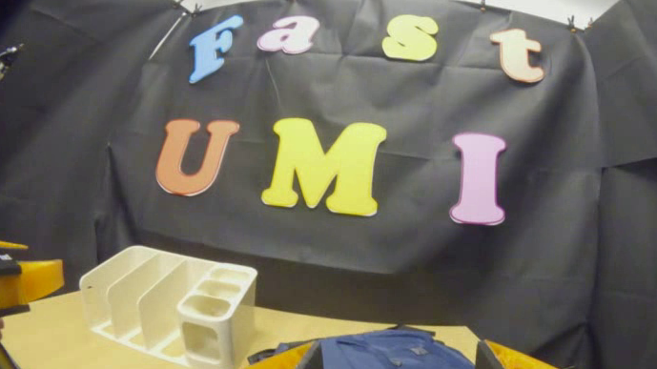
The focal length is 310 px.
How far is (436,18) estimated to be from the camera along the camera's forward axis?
0.98 m

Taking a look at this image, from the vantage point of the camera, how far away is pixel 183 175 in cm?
98.9

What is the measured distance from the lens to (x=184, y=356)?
1.530 feet

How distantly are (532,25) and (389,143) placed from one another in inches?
31.89

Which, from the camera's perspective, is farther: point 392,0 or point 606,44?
point 392,0

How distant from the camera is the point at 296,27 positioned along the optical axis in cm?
107.7

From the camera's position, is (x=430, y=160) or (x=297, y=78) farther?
(x=297, y=78)

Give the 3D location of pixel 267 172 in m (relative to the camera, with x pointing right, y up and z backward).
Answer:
(-0.187, 0.048, -0.948)

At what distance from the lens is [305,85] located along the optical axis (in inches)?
38.90

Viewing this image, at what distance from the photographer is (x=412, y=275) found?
2.658 ft

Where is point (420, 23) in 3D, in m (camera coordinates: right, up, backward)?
(0.292, 0.694, -0.985)

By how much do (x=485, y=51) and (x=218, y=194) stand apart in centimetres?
103.7

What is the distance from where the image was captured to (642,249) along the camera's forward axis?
18.36 inches

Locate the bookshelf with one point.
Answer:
(173,309)

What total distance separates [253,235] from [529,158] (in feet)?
2.82

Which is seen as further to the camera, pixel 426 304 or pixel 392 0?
pixel 392 0

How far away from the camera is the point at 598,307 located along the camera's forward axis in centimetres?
57.4

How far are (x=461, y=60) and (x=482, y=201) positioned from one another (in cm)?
56.0
